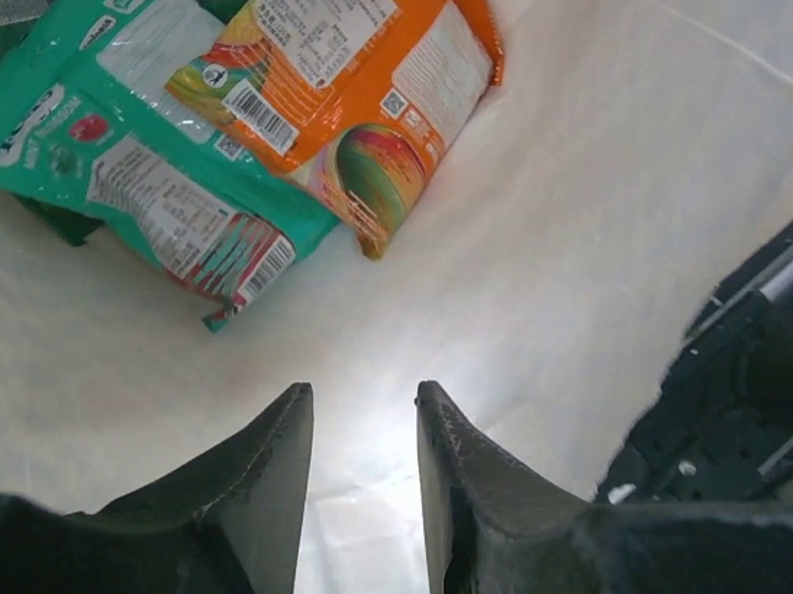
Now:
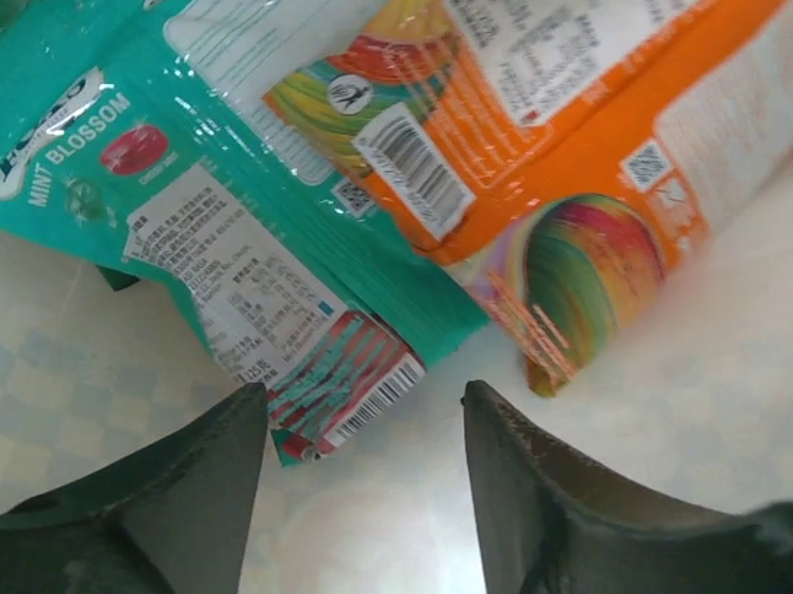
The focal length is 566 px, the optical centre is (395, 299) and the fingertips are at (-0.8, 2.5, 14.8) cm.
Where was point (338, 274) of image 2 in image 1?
[227, 192]
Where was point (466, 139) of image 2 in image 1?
[286, 98]
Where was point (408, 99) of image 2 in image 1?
[248, 76]
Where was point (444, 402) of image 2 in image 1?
[313, 281]
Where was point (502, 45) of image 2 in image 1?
[294, 44]
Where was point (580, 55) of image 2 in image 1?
[339, 46]
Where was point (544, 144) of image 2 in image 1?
[331, 97]
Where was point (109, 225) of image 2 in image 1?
[76, 176]
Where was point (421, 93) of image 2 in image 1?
[255, 72]
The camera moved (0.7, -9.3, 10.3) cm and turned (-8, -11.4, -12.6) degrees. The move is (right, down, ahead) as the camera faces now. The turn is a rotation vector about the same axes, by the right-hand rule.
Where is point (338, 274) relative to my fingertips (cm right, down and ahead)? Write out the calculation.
Same point in image 1: (227, 192)
Lens distortion: small
Without the rotation = (227, 192) rotated by (8, 11.4, 12.6) degrees = (375, 90)
Disparity in y = 90 − 274 = -184 px
Pixels from centre = 90 − 299 = -209 px
Depth = (focal length × move down − pixels from centre × move ahead) ÷ disparity = (566 × (-9.3) − (-209) × 10.3) ÷ (-184) = (-5263.8 − (-2152.7)) ÷ (-184) = -3111.1 ÷ (-184) = 16.9 cm
Right of the camera = (x − centre x) × depth ÷ focal length = (338 − 395) × 16.9 ÷ 566 = -1.7 cm
Down from the camera = (y − centre y) × depth ÷ focal length = (274 − 299) × 16.9 ÷ 566 = -0.7 cm
Offset = (right, down, depth) − fingertips = (-1.7, -0.7, 16.9) − (-0.8, 2.5, 14.8) = (-0.9, -3.2, 2.1) cm
Is that point where the fingertips would close? no
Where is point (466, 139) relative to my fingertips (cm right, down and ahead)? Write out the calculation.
Same point in image 1: (286, 98)
Lens distortion: small
Without the rotation = (286, 98) rotated by (8, 11.4, 12.6) degrees = (454, -1)
Disparity in y = -1 − 139 = -140 px
Pixels from centre = -1 − 299 = -300 px
Depth = (focal length × move down − pixels from centre × move ahead) ÷ disparity = (566 × (-9.3) − (-300) × 10.3) ÷ (-140) = (-5263.8 − (-3090)) ÷ (-140) = -2173.8 ÷ (-140) = 15.5 cm
Right of the camera = (x − centre x) × depth ÷ focal length = (466 − 395) × 15.5 ÷ 566 = 1.9 cm
Down from the camera = (y − centre y) × depth ÷ focal length = (139 − 299) × 15.5 ÷ 566 = -4.4 cm
Offset = (right, down, depth) − fingertips = (1.9, -4.4, 15.5) − (-0.8, 2.5, 14.8) = (2.7, -6.9, 0.7) cm
Is that point where the fingertips would close? no
